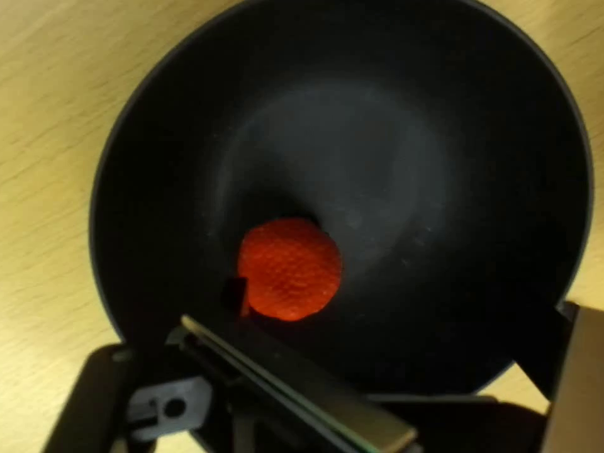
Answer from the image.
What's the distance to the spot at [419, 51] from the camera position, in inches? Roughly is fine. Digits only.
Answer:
7
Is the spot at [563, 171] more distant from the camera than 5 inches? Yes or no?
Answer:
Yes.
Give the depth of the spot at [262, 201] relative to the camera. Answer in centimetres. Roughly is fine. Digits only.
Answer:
21
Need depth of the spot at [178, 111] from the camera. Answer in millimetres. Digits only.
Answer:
160
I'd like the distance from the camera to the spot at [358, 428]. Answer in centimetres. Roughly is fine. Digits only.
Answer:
7
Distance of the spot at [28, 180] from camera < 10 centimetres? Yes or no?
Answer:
No.
